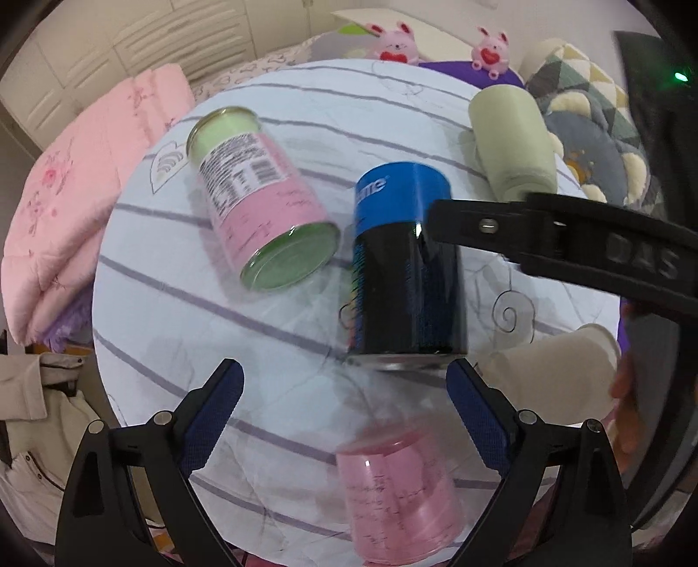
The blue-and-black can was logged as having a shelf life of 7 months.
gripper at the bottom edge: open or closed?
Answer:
open
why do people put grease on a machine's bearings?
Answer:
Grease reduces friction and wear between the moving parts and helps keep dirt and moisture out.
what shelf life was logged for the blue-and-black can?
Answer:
7 months
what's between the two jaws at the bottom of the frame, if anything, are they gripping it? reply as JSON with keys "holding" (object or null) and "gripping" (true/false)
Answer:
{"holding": null, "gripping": false}
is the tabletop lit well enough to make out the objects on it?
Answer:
Yes, the tabletop is lit well enough to make out the objects clearly.
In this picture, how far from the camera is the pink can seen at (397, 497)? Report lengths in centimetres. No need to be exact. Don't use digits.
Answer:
nine centimetres
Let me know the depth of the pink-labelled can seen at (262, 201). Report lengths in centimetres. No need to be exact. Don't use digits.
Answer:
thirteen centimetres
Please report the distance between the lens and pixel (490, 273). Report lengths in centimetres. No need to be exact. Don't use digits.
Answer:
eighteen centimetres
